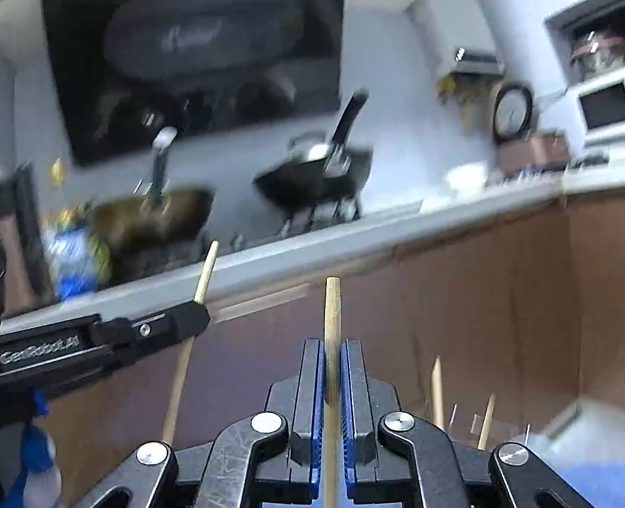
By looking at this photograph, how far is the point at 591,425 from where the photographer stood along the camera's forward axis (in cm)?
83.0

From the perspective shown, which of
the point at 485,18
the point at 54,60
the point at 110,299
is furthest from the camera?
the point at 485,18

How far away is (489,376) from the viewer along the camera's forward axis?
2.464 feet

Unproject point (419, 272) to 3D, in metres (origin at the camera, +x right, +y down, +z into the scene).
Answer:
(0.203, 0.036, 0.682)

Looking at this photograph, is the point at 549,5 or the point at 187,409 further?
the point at 549,5

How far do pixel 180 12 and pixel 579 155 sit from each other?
1521 millimetres

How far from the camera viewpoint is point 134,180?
3.414ft

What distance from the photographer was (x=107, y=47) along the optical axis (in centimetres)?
70.7

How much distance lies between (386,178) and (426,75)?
1.716 feet

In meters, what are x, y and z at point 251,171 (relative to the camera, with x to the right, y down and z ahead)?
(-0.198, -0.263, 1.153)

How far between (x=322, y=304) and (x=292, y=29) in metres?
0.739

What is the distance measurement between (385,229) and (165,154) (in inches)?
15.47

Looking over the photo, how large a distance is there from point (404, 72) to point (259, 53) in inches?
28.90

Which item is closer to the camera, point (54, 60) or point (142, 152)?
point (54, 60)

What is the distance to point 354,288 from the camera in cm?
63.8

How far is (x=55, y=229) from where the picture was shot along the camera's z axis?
0.773m

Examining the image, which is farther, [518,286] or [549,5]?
[549,5]

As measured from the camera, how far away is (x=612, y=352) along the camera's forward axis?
0.762m

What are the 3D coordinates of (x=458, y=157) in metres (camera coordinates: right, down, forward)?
(0.598, -0.399, 1.397)

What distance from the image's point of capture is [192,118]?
103.4cm

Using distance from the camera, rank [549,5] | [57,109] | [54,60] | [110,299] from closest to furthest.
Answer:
[110,299] < [54,60] < [57,109] < [549,5]

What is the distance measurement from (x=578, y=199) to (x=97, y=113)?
4.490ft

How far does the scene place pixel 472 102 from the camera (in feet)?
4.592
